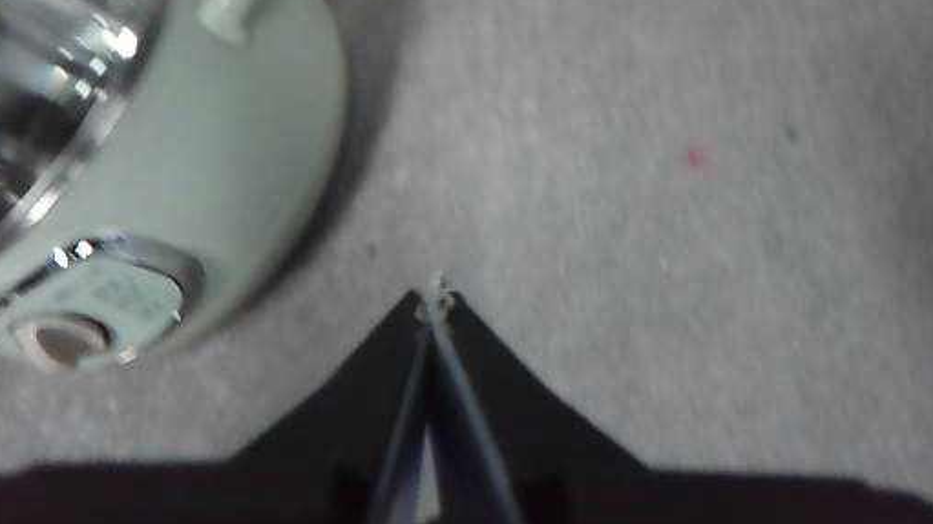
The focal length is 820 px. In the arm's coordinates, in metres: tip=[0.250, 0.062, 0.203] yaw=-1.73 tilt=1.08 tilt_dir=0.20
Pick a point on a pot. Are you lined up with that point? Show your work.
Pot: at (188, 168)
Where the gripper would land if it went straight down: (755, 511)
Gap right in the image ≈ -0.185 m
Gap up in the image ≈ 0.137 m
Image right, in the arm's axes = (cos(yaw), sin(yaw)) = (cos(-1.73), sin(-1.73)) = (-0.159, -0.987)
Image up, in the arm's axes = (-sin(yaw), cos(yaw)) = (0.987, -0.159)
Move = gap right × image right + gap up × image up = -0.185 × (-0.159, -0.987) + 0.137 × (0.987, -0.159) = (0.165, 0.161) m
Goal = tip + move = (0.250, 0.062) + (0.165, 0.161) = (0.415, 0.223) m
Length of the move = √(0.165² + 0.161²) = 0.231 m
Lined up (within 0.02 m)? 0.231 ≥ 0.02, so no
